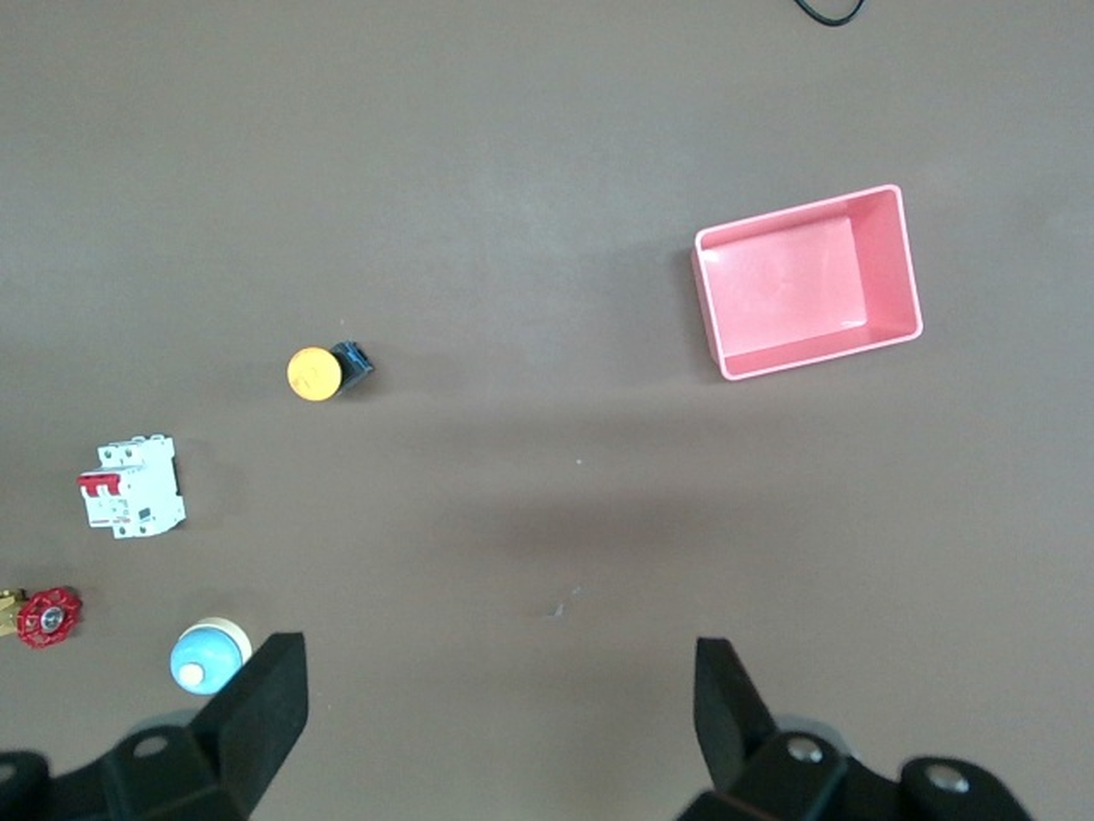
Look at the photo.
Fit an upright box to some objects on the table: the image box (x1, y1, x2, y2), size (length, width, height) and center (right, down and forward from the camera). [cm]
white circuit breaker: [79, 434, 185, 539], [7.8, 4.4, 6.9], [-33.9, 6.1, 54.7] cm
pink plastic bin: [692, 185, 923, 380], [15.3, 11.5, 5.6], [18.9, -9.4, 50.4] cm

